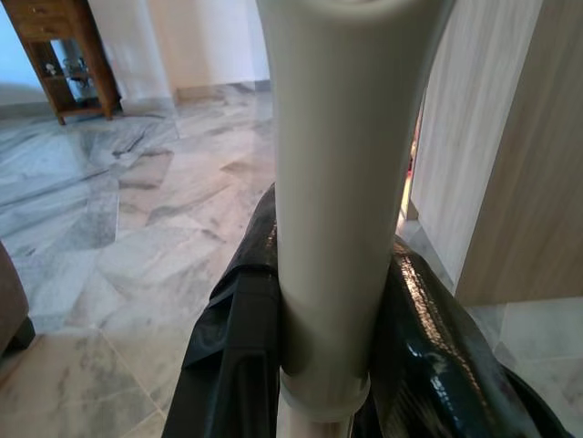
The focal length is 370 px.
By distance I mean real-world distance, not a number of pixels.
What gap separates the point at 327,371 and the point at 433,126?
1046 millimetres

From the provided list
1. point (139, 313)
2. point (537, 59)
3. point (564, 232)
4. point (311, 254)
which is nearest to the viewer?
point (311, 254)

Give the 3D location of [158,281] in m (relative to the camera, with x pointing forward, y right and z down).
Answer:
(1.145, -0.425, 0.192)

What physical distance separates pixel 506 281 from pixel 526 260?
7.5cm

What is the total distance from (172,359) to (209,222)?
563 mm

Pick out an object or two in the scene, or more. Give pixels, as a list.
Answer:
- pale broom handle [328,182]

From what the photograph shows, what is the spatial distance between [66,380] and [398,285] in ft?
3.574

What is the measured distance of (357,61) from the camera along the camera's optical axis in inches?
2.42

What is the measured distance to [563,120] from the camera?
2.302 ft

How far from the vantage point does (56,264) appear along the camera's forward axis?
124.6 cm

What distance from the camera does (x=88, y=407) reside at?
847 millimetres

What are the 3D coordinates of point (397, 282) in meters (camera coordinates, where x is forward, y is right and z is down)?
(0.061, 0.017, 0.010)

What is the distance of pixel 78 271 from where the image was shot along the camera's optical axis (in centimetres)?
120.8

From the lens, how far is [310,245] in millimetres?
62

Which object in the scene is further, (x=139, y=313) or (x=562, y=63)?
(x=139, y=313)

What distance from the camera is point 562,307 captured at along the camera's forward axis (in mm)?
948

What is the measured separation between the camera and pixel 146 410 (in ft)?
2.722

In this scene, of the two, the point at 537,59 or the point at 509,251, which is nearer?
the point at 537,59
